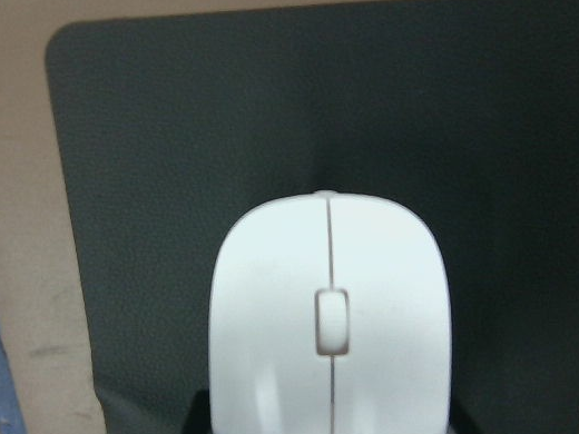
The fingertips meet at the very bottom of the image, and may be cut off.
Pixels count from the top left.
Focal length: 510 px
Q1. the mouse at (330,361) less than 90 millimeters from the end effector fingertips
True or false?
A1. true

